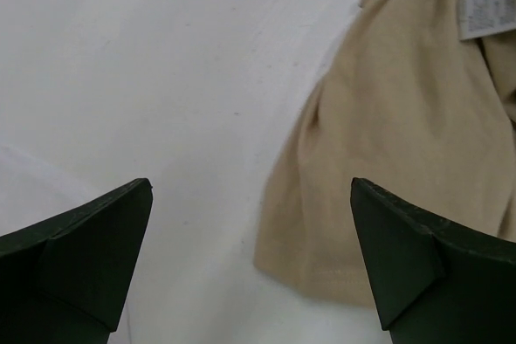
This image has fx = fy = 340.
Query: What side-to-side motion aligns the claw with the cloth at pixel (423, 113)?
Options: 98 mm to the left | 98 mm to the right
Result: 98 mm to the right
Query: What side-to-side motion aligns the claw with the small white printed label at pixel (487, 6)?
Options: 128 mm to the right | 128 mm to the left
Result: 128 mm to the right
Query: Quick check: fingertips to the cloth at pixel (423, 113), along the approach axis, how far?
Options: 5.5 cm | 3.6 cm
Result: 5.5 cm
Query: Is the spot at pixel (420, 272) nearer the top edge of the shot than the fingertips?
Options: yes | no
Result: no
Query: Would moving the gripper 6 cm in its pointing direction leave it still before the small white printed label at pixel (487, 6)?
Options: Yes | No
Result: Yes
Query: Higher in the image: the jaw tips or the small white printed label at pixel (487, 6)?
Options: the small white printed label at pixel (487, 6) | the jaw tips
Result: the small white printed label at pixel (487, 6)
